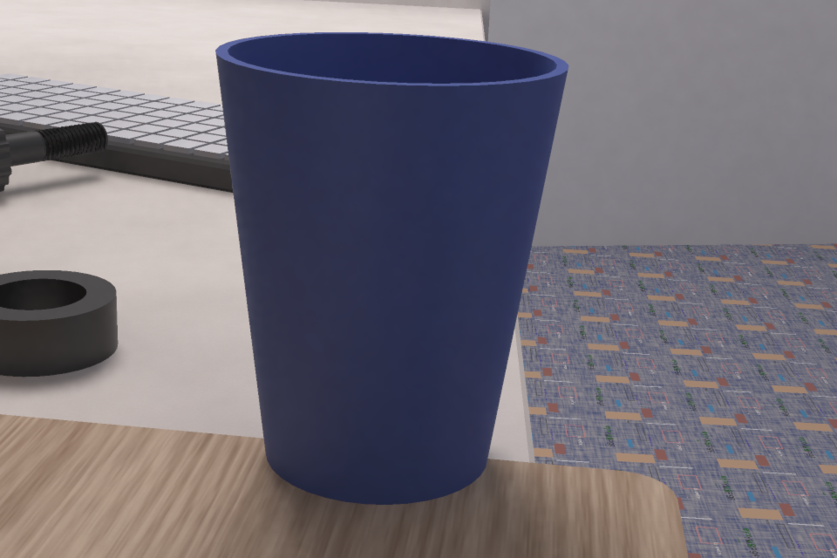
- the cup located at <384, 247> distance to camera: 30 cm
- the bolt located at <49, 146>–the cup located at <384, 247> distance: 37 cm
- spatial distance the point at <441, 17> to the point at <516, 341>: 101 cm
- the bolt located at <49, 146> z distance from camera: 62 cm
